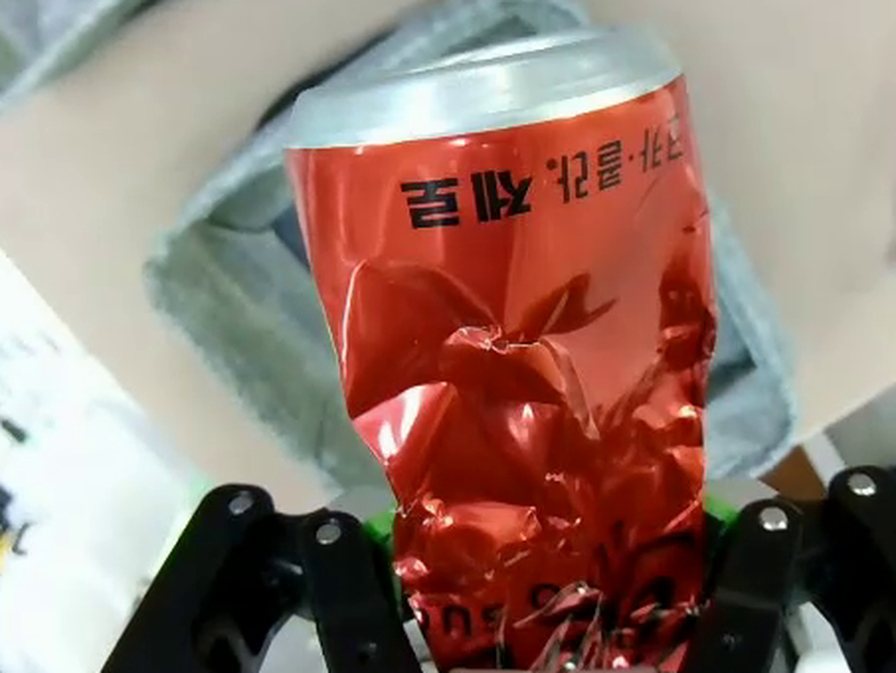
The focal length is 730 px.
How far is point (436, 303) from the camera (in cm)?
8.7
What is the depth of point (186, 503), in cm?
60.3
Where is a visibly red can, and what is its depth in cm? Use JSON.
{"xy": [503, 202], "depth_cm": 8.2}
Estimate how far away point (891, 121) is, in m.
0.361
